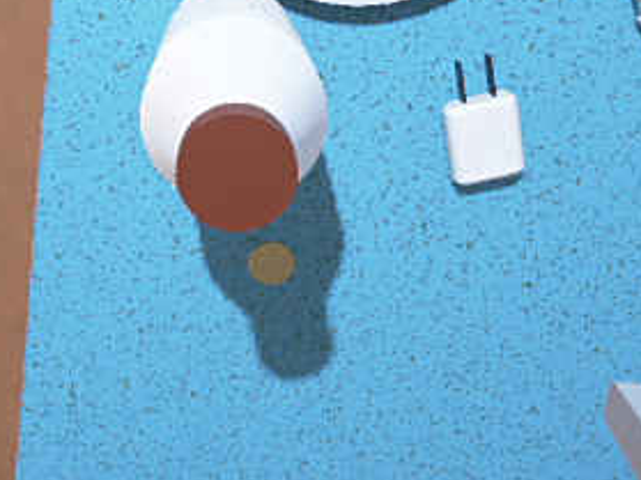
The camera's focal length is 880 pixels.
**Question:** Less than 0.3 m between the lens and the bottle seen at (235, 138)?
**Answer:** Yes.

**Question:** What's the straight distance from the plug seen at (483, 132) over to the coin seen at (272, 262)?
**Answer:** Roughly 0.112 m.

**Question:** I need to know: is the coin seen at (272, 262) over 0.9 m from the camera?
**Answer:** No.

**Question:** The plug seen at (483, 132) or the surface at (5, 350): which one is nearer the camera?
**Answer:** The plug seen at (483, 132).

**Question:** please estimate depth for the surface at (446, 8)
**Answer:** Roughly 0.380 m.

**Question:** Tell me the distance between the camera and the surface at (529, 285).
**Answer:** Roughly 0.434 m.

